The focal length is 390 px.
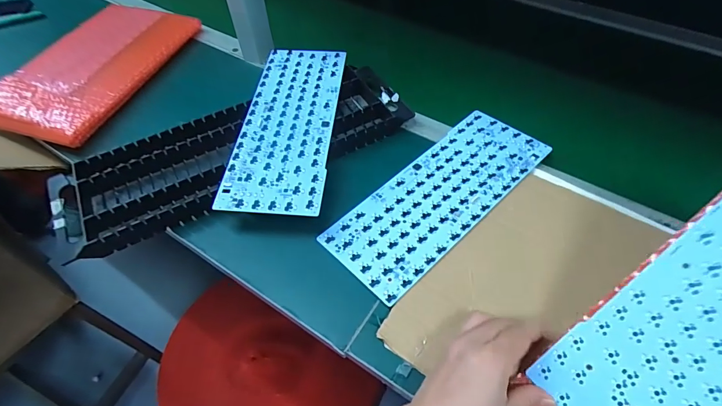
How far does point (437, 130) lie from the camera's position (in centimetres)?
56.4

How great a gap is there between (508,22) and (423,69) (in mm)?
197

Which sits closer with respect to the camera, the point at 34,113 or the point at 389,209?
the point at 389,209

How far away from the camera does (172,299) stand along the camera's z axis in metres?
1.14

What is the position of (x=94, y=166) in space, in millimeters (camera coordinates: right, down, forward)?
(-340, -46, 498)

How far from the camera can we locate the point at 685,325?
12.07 inches

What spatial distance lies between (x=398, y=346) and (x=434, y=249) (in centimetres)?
11.3

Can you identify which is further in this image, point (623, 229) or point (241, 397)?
point (241, 397)

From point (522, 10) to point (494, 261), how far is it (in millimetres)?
634

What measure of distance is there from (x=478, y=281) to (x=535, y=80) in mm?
602

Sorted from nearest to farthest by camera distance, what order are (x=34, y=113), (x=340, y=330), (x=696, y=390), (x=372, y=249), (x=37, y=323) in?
(x=696, y=390), (x=340, y=330), (x=372, y=249), (x=34, y=113), (x=37, y=323)

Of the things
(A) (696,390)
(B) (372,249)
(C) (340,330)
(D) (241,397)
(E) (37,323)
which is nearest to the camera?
(A) (696,390)

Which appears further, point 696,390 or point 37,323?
point 37,323

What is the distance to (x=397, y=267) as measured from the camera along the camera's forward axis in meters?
0.43

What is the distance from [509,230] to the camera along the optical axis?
455 mm

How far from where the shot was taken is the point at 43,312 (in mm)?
699

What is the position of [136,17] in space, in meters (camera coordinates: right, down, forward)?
(-0.392, -0.324, 0.683)

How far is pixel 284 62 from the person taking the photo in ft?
1.99

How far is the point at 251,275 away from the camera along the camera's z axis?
0.44 meters

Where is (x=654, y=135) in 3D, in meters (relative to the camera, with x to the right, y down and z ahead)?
(0.542, -0.125, 0.721)

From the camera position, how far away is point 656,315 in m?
0.32

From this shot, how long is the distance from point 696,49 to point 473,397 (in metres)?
0.71

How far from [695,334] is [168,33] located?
31.23 inches
